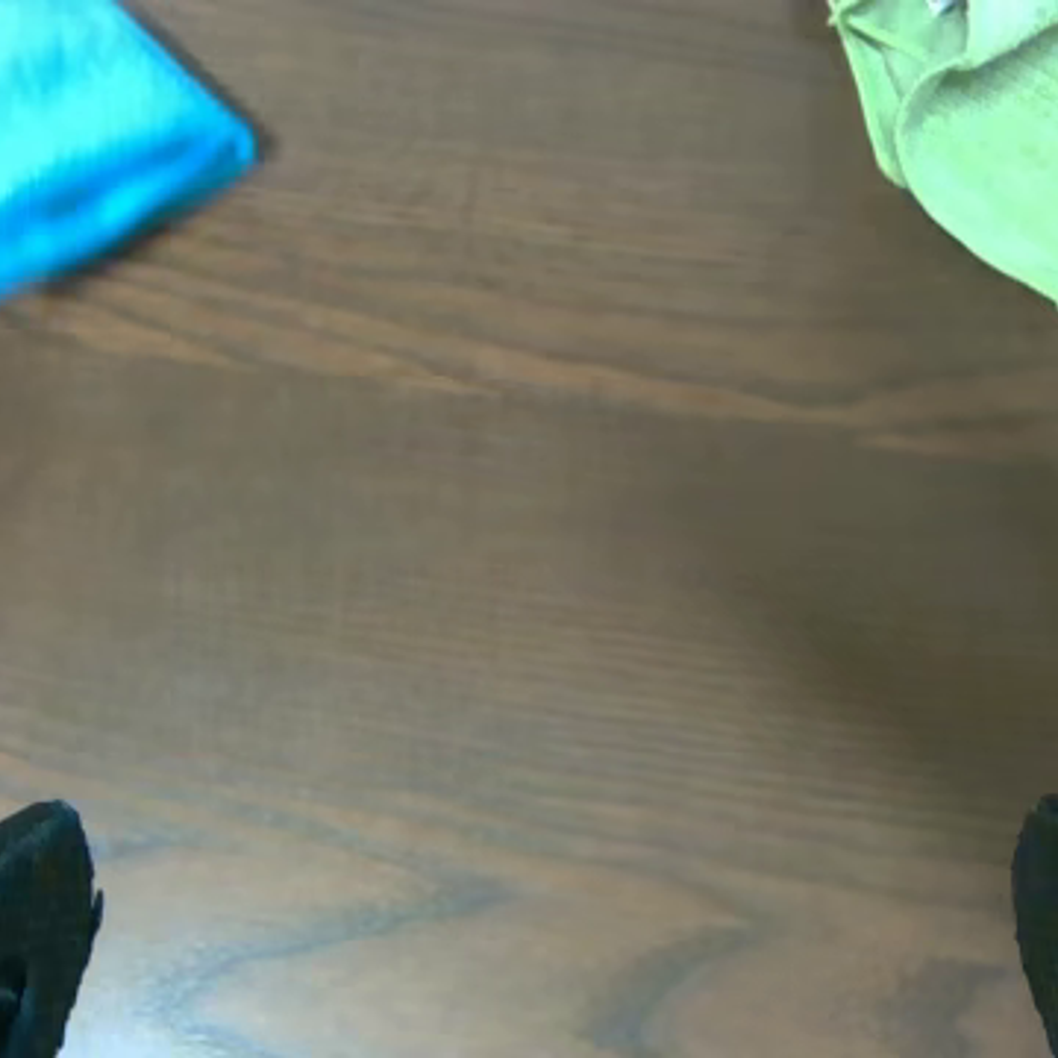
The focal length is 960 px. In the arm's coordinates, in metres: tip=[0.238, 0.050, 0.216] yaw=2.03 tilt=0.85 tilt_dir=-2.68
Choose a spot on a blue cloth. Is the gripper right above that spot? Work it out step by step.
Blue cloth: at (80, 142)
Where the gripper would land: (543, 930)
Error right in the picture ≈ -0.178 m
Error up in the picture ≈ 0.276 m
Picture right, in the arm's axes = (cos(yaw), sin(yaw)) = (cos(2.03), sin(2.03)) = (-0.443, 0.896)
Picture up, in the arm's axes = (-sin(yaw), cos(yaw)) = (-0.896, -0.443)
Move = error right × picture right + error up × picture up = -0.178 × (-0.443, 0.896) + 0.276 × (-0.896, -0.443) = (-0.168, -0.282) m
New position = tip + move = (0.238, 0.050) + (-0.168, -0.282) = (0.070, -0.232) m
Distance to move = √((-0.168)² + (-0.282)²) = 0.328 m
Lined up (within 0.02 m)? 0.328 ≥ 0.02, so no
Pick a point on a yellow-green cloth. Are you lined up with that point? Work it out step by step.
Yellow-green cloth: at (1053, 104)
Where the gripper would land: (543, 930)
Error right in the picture ≈ 0.203 m
Error up in the picture ≈ 0.302 m
Picture right, in the arm's axes = (cos(yaw), sin(yaw)) = (cos(2.03), sin(2.03)) = (-0.443, 0.896)
Picture up, in the arm's axes = (-sin(yaw), cos(yaw)) = (-0.896, -0.443)
Move = error right × picture right + error up × picture up = 0.203 × (-0.443, 0.896) + 0.302 × (-0.896, -0.443) = (-0.361, 0.048) m
New position = tip + move = (0.238, 0.050) + (-0.361, 0.048) = (-0.123, 0.098) m
Distance to move = √((-0.361)² + 0.048²) = 0.364 m
Lined up (within 0.02 m)? 0.364 ≥ 0.02, so no
